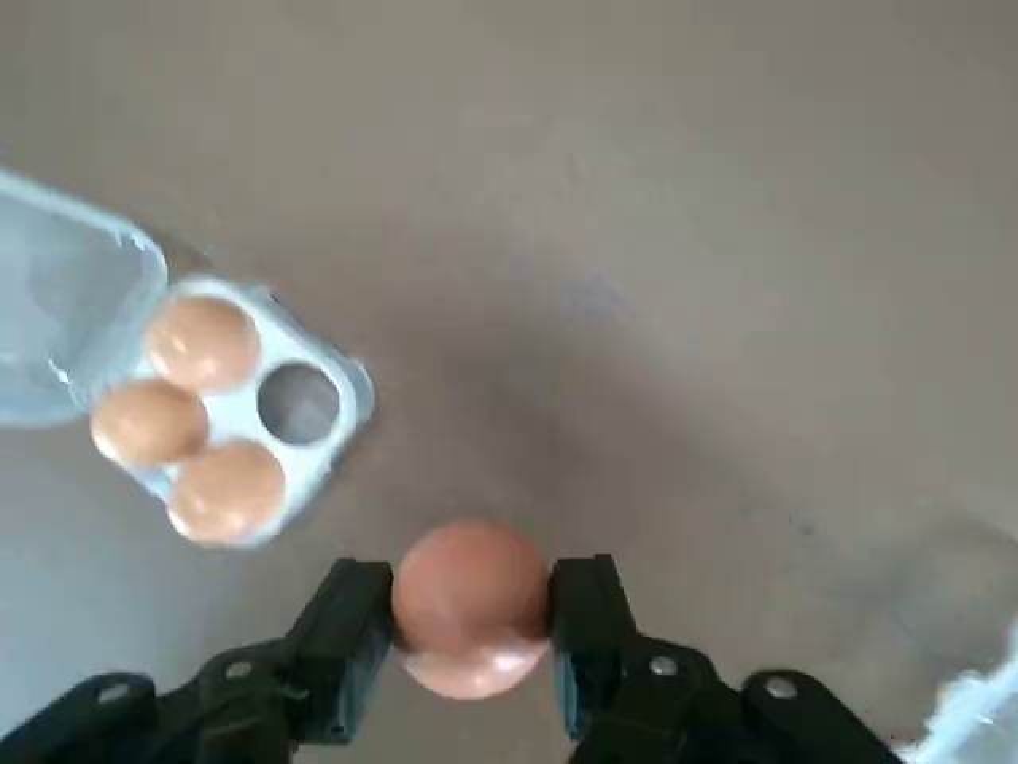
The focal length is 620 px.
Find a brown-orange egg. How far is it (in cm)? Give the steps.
Position in the image: (470, 605)
Endpoints: (470, 519), (470, 699)
Apparent size = 699 - 519 = 180 px
Actual size: about 3.7 cm
Distance from the camera = focal length * actual size / apparent size = 620 * 3.7 / 180 = 12.7 cm
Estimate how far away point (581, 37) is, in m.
0.270
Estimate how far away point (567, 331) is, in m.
0.293
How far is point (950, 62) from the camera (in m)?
0.258
